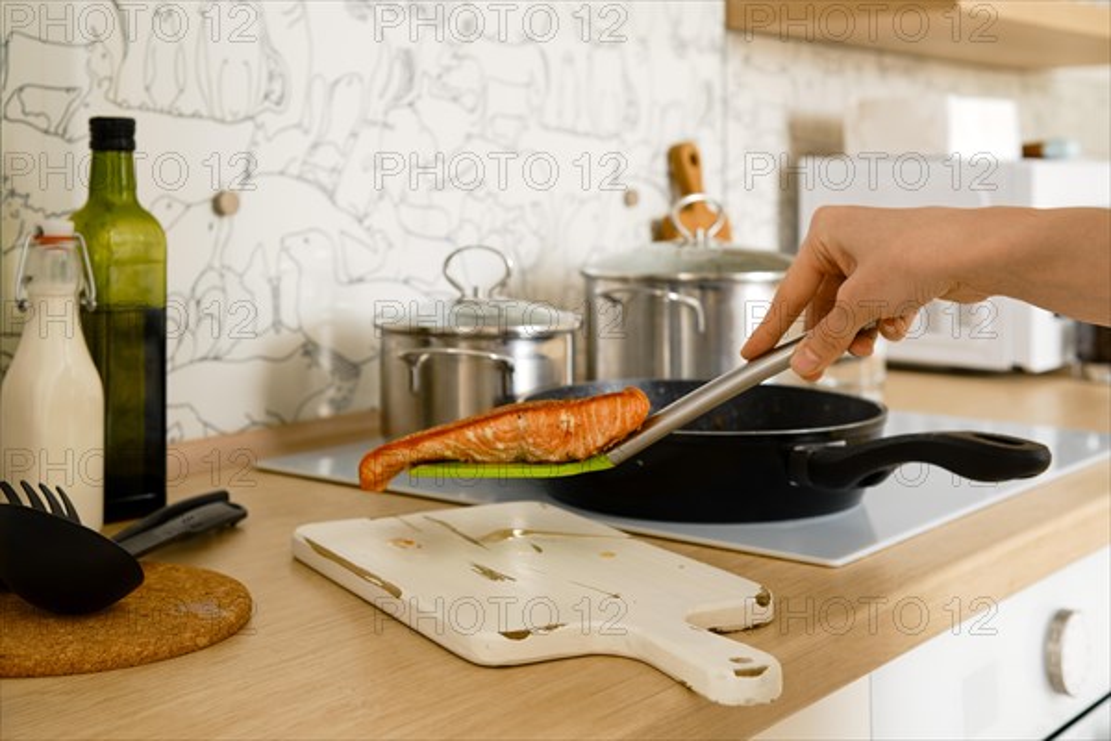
(1) Order the salmon fillet and the pot lid at pixel (478,310) by distance to the camera: which is closest?
Solution: salmon fillet
(2) Looking at this photo, what's the depth of the metal spatula? (Unit: m)
Solution: 1.36
(3) What's the depth to the green glass olive oil bottle at pixel (128,325)? (Unit: m)
Solution: 1.47
(4) How far off is the stainless steel pot at pixel (676,304) from whoever took this picture? (Unit: m)
Solution: 1.83
(5) How far is the point at (865,295) from where the picture was taken? (Unit: m)
Solution: 1.31
(6) Determine whether the point at (319,223) is positioned at a distance of less than 3 meters from the camera. (Y/N)
Solution: Y
(7) I wonder if the point at (871,286) is further away from the camera than the point at (623,347). (Y/N)
Solution: N
(8) Compute the norm of the vector from the pot lid at pixel (478,310) to the green glass olive oil bottle at pixel (128,325). (Unit: m)
Solution: 0.31
